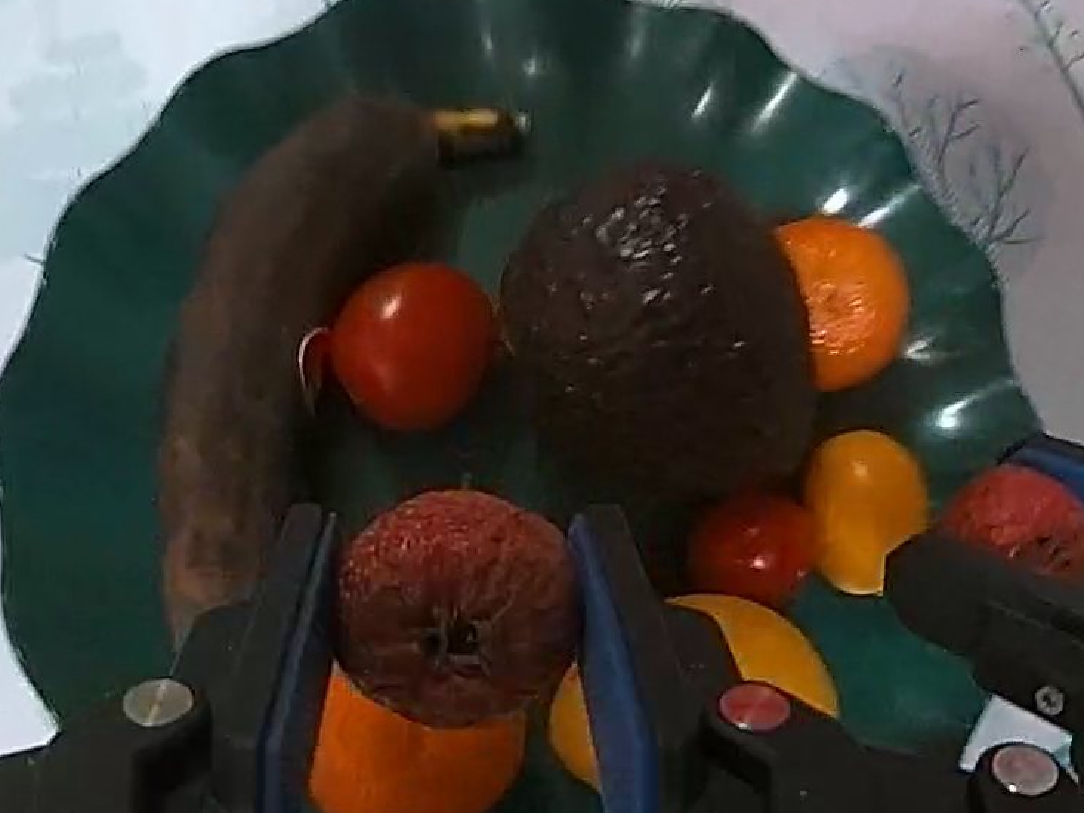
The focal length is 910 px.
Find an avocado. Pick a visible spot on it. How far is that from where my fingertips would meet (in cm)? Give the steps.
Where the fingertips would meet: at (438, 543), depth: about 13.1 cm
Avocado: at (654, 321), depth: about 15.9 cm
Forward = object depth - fingertip depth = 15.9 - 13.1 = 2.8 cm
Right of the fingertips: about 3.8 cm
Down from the fingertips: about -3.2 cm
Straight-line distance = sqrt(forward^2 + right^2 + down^2) = sqrt(2.8^2 + 3.8^2 + (-3.2)^2) = 5.7 cm
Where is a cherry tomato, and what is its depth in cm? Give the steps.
Position in the image: (416, 327)
Edges: (354, 403), (475, 282)
Size in pixels = sqrt((475 - 354)^2 + (403 - 282)^2) = 171 px
Real size: about 3.5 cm
Distance from the camera = focal length * real size / size in pixels = 910 * 3.5 / 171 = 18.6 cm
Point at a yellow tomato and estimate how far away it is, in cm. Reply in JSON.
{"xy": [868, 494], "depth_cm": 17.6}
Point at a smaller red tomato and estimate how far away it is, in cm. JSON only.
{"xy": [753, 547], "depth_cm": 17.5}
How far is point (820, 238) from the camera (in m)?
0.190
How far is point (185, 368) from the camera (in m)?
0.175
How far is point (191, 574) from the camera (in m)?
0.164
